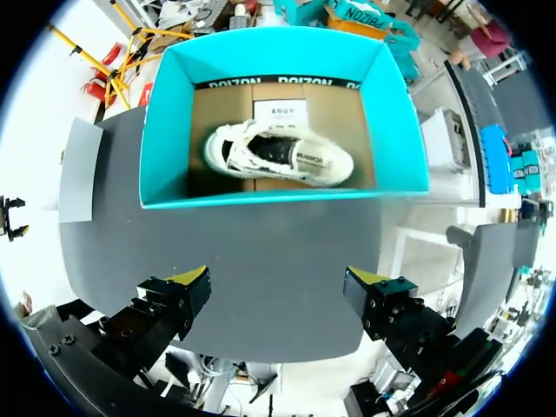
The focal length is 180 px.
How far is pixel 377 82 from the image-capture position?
0.258 m

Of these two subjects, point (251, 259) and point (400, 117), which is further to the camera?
point (251, 259)

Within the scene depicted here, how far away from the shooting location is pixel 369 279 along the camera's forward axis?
0.292 ft

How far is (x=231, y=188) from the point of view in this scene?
0.343m

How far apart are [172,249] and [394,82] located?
542 mm

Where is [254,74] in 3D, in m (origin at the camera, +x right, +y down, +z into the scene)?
(-0.052, -0.272, 0.305)

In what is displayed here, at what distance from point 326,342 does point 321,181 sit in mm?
391

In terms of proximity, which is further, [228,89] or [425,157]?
[228,89]

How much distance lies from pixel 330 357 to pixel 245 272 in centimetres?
34.6

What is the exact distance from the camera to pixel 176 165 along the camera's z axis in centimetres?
28.8

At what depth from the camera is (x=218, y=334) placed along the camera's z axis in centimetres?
35.0

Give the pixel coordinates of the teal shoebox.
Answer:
[261, 195]

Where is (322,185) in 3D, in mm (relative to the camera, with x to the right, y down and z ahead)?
(73, -36, 303)

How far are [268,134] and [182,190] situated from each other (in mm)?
189

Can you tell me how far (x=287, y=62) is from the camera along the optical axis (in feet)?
0.898

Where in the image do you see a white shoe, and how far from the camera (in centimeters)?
(278,155), 27.6 centimeters

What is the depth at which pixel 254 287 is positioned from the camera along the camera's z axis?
350mm

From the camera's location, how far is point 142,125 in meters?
0.343

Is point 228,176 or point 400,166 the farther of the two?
point 228,176
